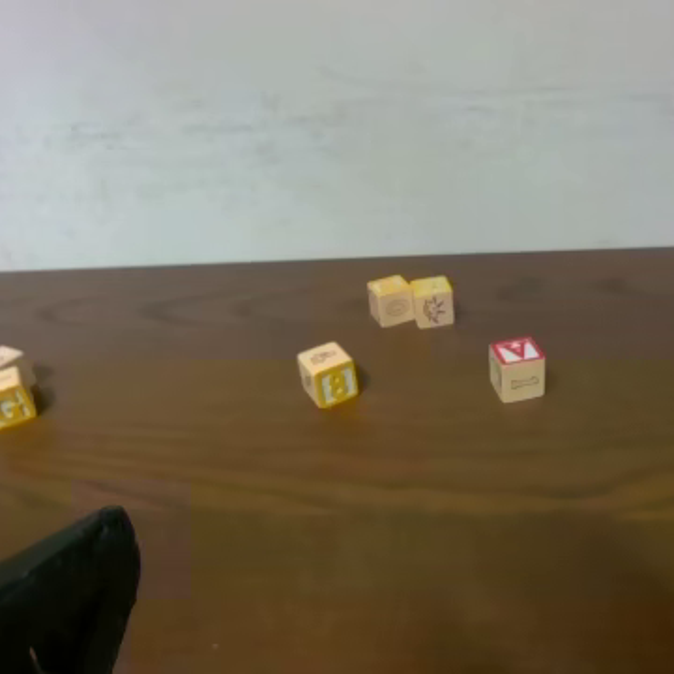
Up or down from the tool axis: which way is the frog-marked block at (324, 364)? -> down
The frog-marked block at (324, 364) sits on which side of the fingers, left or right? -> left
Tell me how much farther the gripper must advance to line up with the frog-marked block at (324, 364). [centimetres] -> 28.0
